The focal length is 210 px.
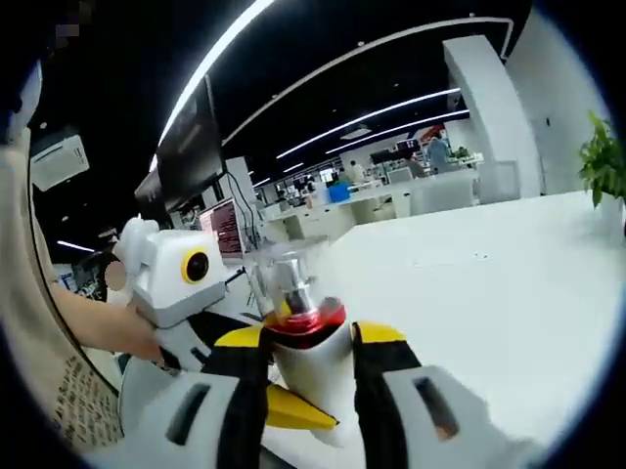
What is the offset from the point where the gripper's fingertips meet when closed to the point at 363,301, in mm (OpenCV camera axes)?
(121, 117, 363)

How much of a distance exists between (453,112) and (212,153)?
579.9cm

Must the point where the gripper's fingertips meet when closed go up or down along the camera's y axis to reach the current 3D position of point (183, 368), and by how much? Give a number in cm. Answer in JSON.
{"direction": "down", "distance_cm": 3.5}

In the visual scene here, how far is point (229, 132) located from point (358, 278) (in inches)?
147.00

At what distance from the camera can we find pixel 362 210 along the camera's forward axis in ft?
10.727

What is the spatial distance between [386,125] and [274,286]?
229.03 inches

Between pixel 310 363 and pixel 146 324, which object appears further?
pixel 146 324

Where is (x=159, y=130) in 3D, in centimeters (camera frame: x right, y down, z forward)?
(-203.7, -139.5, 194.3)

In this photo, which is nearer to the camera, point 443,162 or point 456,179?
point 456,179

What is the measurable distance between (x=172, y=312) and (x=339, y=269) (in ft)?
2.156

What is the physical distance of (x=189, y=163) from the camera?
59.5 centimetres

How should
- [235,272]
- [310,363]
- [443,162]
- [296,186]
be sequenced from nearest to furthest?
1. [310,363]
2. [235,272]
3. [443,162]
4. [296,186]

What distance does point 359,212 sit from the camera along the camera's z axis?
126.11 inches

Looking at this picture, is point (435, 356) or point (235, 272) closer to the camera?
point (435, 356)

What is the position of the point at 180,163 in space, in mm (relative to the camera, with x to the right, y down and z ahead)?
(-500, -269, 638)

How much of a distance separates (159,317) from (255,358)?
0.293ft

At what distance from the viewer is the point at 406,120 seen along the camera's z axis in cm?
442.6

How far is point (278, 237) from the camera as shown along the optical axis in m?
3.886

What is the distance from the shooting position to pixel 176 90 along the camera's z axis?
1.450 m

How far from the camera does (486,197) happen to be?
1292mm

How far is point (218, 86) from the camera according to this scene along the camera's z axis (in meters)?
1.896

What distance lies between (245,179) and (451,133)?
5.296m

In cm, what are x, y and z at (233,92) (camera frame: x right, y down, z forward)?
(-105.4, -191.9, 215.2)

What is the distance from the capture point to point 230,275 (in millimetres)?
641

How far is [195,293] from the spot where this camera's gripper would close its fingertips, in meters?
0.098

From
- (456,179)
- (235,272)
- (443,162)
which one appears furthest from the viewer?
(443,162)

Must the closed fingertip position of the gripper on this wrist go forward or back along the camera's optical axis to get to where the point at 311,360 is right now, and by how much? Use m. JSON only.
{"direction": "back", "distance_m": 0.041}
